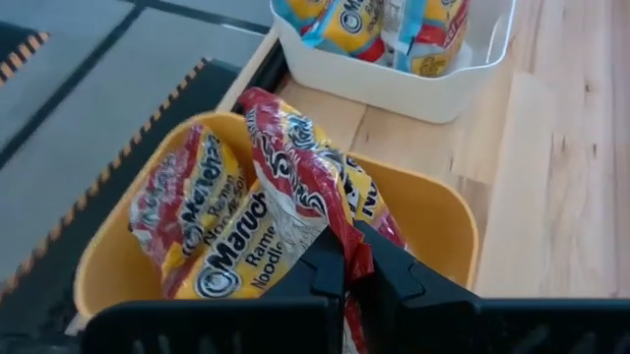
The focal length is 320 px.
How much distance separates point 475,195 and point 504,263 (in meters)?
0.060

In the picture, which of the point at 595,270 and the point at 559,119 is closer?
the point at 595,270

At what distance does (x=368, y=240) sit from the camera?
8.7 centimetres

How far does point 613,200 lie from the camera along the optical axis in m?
0.270

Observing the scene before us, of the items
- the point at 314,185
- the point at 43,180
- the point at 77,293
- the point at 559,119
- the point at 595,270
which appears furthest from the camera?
the point at 43,180

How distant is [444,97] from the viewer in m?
0.276

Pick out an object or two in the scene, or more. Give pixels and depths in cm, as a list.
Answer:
- orange bin (438, 212): 20.5 cm
- red-and-yellow noodle packet (295, 187): 11.1 cm
- white bin (394, 88): 28.9 cm

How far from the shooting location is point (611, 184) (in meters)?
0.277

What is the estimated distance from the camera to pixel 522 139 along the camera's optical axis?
30.2cm

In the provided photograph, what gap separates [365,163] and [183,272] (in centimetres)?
12.5

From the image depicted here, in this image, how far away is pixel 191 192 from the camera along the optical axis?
19.2 cm

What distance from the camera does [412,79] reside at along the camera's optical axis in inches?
10.63

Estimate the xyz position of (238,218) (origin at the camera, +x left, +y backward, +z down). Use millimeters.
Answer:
(46, -187, 23)

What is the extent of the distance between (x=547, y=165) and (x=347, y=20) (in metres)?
0.221

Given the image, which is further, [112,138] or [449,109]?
[112,138]

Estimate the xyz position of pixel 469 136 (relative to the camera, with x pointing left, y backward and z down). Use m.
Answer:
(-0.145, -0.305, -0.042)

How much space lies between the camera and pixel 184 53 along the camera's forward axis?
1.494 m

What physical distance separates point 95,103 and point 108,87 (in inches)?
3.89
